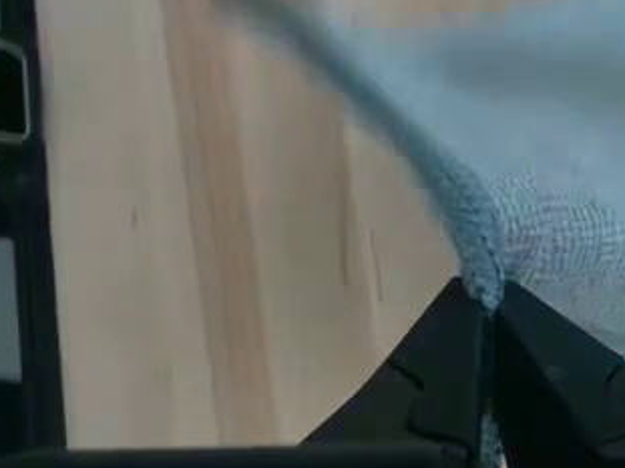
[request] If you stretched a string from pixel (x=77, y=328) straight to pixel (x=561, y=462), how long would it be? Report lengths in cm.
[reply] 27 cm.
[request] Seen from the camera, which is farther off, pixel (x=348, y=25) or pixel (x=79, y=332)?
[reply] Pixel (x=79, y=332).
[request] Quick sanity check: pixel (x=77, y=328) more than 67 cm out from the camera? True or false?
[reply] False.
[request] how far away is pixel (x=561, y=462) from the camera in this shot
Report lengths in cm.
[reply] 7 cm.
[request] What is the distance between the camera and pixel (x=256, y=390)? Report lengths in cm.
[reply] 27 cm.
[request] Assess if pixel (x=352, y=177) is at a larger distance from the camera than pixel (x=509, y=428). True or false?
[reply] True.
